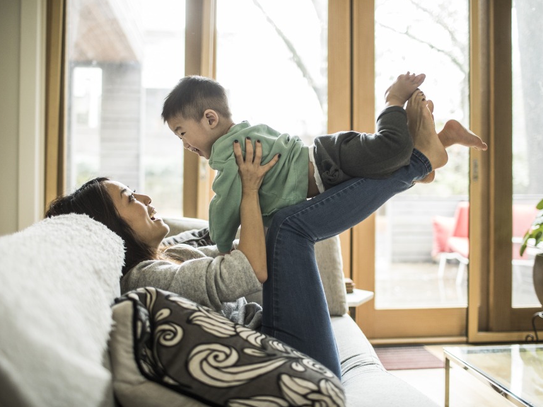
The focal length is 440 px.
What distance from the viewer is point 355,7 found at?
2731mm

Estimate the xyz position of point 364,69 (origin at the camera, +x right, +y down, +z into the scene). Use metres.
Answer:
(0.59, -0.85, 2.74)

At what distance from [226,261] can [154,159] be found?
1881mm

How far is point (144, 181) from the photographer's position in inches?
111

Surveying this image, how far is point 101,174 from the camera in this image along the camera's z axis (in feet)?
9.08

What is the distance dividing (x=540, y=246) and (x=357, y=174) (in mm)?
2276

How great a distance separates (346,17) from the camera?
2.73 metres

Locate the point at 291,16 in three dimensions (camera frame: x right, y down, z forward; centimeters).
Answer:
(13, -122, 283)

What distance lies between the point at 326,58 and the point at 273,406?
248 centimetres

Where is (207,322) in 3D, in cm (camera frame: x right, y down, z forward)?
(-11, 21, 76)

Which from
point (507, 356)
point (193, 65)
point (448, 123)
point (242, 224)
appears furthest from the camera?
point (193, 65)

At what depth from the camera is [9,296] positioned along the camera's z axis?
21.9 inches

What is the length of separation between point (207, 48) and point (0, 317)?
7.96ft

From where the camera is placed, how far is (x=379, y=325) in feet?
9.30

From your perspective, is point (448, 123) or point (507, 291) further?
point (507, 291)

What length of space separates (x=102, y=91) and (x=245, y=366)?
2498 millimetres

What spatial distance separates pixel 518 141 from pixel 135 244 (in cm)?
260

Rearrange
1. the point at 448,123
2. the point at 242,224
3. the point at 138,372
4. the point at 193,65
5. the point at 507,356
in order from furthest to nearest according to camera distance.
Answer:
the point at 193,65
the point at 507,356
the point at 448,123
the point at 242,224
the point at 138,372

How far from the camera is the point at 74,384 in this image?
0.58 m

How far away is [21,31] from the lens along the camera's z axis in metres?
2.53

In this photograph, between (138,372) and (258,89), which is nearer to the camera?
(138,372)

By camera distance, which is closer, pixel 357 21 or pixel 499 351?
pixel 499 351

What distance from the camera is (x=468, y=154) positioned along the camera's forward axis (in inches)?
110
